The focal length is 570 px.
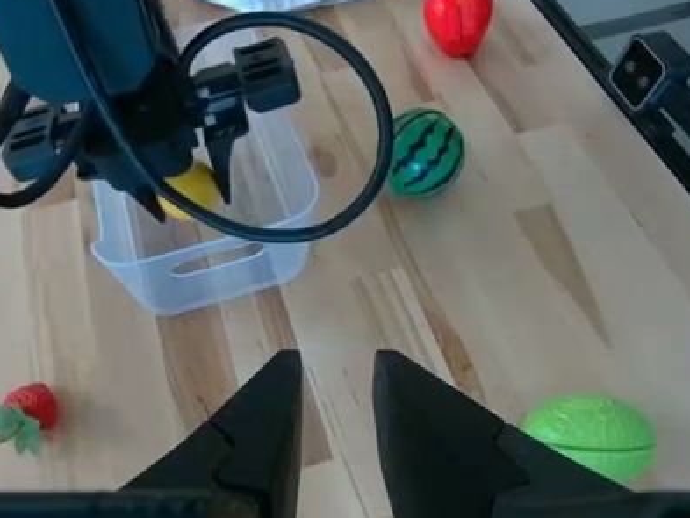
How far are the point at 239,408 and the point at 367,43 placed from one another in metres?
0.510

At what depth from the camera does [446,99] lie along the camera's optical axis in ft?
1.635

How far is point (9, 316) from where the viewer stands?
0.378m

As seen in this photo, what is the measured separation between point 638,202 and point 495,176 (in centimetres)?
10.5

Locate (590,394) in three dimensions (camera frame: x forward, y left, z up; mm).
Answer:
(364, -152, -85)

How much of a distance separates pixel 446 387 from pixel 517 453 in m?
0.022

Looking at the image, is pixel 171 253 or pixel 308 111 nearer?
pixel 171 253

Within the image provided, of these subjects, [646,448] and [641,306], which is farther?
[641,306]

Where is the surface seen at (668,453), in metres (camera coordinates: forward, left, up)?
(0.346, -0.190, -0.115)

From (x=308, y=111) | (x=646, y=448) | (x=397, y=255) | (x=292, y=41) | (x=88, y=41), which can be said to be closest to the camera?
(x=88, y=41)

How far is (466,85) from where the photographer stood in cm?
50.8

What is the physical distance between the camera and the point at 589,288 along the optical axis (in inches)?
15.90

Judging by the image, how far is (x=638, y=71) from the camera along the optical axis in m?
0.478

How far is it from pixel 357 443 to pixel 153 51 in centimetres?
24.2

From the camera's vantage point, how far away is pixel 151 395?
1.157ft

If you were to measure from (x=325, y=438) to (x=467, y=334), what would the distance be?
0.117 m

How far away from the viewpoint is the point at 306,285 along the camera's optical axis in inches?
15.70

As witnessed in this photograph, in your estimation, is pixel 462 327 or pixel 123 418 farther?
pixel 462 327

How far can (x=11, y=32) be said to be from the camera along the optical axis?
0.218 m

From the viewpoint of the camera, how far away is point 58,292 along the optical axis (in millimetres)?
389

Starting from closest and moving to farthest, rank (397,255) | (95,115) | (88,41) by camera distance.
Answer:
(88,41), (95,115), (397,255)

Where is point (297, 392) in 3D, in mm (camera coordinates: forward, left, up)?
(85, 7, -20)

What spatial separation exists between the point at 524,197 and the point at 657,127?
0.131 meters
